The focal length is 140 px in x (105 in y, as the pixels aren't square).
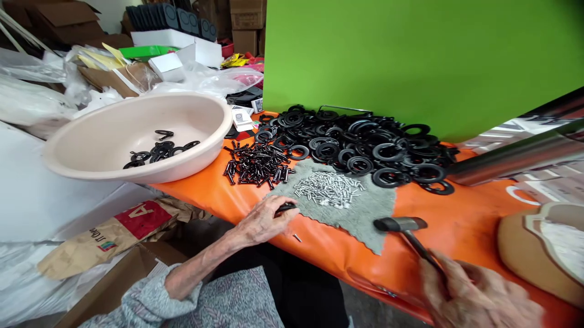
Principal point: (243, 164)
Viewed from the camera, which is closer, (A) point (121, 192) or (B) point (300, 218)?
(B) point (300, 218)

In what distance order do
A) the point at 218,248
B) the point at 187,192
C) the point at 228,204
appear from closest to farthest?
the point at 218,248, the point at 228,204, the point at 187,192

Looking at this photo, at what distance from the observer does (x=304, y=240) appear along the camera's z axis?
263 millimetres

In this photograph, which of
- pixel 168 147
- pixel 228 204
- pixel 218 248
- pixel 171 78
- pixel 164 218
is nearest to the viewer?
pixel 218 248

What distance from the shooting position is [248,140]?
1.540 ft

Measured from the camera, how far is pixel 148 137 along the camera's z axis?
0.48m

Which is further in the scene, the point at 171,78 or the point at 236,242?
the point at 171,78

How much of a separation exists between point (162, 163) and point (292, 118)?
0.43m

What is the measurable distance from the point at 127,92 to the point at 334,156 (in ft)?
2.58

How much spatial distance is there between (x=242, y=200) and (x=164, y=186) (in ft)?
0.71

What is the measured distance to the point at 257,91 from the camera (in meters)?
0.58

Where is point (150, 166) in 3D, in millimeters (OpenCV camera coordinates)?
(-154, 5, 236)

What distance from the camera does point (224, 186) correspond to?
1.180 ft

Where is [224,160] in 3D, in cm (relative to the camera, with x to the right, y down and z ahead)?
(-5.4, -1.4, 41.4)

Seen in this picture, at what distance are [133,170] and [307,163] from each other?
37.3cm

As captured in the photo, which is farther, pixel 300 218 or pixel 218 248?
pixel 300 218

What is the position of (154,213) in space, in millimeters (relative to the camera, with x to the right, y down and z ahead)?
(-400, 297, 641)

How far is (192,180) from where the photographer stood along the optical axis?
1.232 ft

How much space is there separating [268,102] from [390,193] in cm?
50.2

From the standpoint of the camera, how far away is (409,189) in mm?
330

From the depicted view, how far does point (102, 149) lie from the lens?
444 mm

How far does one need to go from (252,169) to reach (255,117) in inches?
13.83

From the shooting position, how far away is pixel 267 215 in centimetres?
22.1
